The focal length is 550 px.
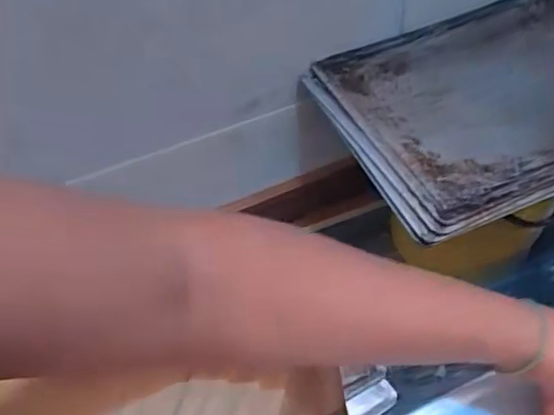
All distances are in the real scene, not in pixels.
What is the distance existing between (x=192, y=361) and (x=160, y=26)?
2.473 ft

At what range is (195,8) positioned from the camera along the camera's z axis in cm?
90.8

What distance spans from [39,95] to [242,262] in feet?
3.102

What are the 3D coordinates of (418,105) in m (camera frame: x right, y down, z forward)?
(0.184, -0.132, 0.708)

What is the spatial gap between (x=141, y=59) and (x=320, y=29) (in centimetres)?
34.8

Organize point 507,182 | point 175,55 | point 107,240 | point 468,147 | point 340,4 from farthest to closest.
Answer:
point 175,55 → point 340,4 → point 468,147 → point 507,182 → point 107,240

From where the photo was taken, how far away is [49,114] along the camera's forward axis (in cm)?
114.3

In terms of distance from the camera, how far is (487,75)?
0.734 m

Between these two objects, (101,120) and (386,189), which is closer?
(386,189)

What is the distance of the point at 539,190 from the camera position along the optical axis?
612 mm

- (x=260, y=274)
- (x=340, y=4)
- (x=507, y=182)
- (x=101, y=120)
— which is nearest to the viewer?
(x=260, y=274)

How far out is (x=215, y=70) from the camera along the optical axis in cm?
112.7

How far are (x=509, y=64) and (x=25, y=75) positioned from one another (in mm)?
861

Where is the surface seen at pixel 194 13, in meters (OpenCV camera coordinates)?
(-0.136, -0.324, 0.928)

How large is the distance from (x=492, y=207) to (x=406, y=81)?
8.86 inches

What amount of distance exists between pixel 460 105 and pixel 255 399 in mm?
493

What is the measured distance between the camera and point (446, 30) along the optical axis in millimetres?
800

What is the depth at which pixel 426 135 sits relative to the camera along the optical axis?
0.684 meters

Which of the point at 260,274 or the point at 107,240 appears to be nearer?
the point at 107,240

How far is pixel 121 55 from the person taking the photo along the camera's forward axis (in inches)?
40.89

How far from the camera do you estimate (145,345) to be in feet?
1.053

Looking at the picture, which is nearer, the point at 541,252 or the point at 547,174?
the point at 547,174

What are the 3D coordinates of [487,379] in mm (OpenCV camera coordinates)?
(163, 133, 421)
